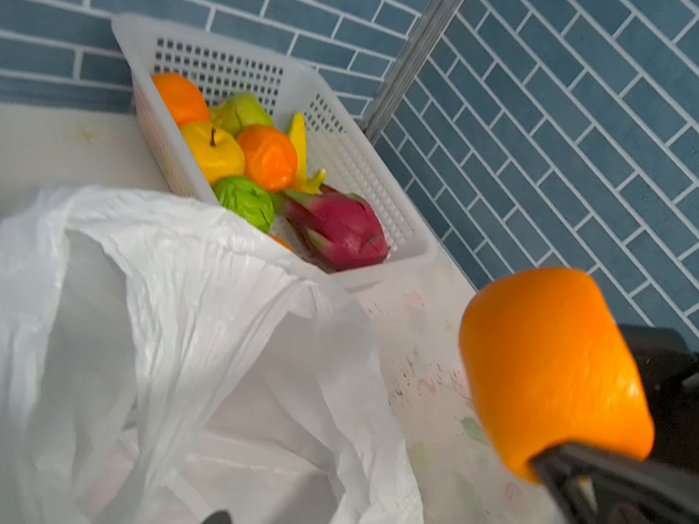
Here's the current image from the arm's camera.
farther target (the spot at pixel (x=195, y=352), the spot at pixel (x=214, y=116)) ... the spot at pixel (x=214, y=116)
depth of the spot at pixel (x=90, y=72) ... 55.1 cm
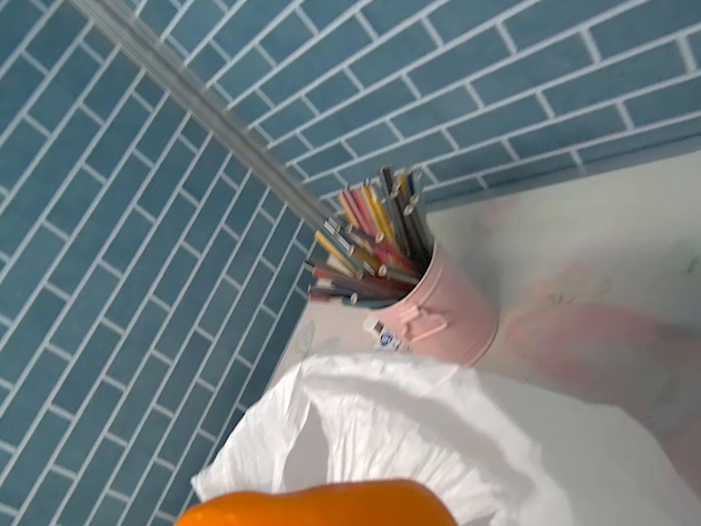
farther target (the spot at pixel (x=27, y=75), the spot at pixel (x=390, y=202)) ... the spot at pixel (x=27, y=75)
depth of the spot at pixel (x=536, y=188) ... 62.3 cm
